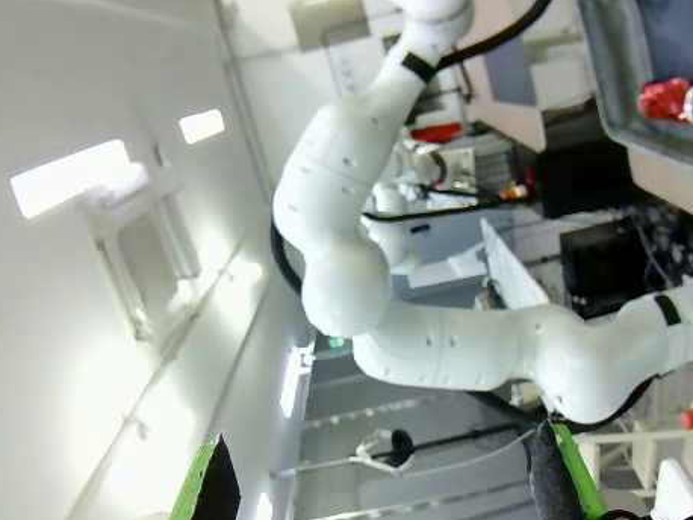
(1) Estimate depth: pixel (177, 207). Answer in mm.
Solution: 3413 mm
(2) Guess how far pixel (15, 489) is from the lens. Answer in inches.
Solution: 59.2 in
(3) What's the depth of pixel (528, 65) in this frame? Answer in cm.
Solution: 162.7 cm
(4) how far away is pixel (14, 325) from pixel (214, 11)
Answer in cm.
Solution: 461.4 cm
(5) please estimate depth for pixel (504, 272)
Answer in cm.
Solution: 248.5 cm
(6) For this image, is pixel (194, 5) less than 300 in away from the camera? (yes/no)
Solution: yes
